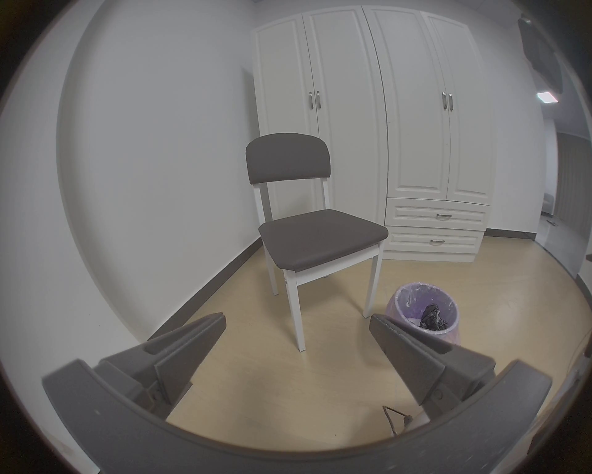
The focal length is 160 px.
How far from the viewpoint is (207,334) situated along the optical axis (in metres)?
0.073

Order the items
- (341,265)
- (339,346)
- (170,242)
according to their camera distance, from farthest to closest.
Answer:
(170,242) > (339,346) > (341,265)

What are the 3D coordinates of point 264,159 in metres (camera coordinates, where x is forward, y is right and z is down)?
(0.599, -0.127, -0.316)

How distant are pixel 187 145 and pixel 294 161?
1.964 ft

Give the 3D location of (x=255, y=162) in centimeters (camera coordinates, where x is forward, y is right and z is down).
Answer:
(58.9, -16.2, -29.8)

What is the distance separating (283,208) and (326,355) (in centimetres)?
92.0

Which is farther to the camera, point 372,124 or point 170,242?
point 372,124

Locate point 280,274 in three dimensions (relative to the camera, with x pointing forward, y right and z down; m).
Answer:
(1.052, -0.107, 0.247)

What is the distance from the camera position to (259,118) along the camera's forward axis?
0.897 meters

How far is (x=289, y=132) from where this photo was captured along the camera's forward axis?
89.1cm

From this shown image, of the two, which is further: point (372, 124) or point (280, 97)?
point (280, 97)

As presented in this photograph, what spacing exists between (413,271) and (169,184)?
148.2cm

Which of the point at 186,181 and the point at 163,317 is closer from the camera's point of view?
the point at 163,317

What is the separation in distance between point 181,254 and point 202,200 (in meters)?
0.325

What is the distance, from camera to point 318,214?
27.43 inches

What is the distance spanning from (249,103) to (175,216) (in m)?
1.158

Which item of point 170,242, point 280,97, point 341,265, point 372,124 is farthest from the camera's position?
point 280,97

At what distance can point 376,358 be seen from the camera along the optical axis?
1.562 feet

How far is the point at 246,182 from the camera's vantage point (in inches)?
47.19

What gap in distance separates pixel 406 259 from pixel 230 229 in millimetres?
1275

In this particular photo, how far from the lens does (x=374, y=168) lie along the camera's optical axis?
833mm

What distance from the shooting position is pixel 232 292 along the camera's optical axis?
3.011 feet

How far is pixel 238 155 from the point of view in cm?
107.5
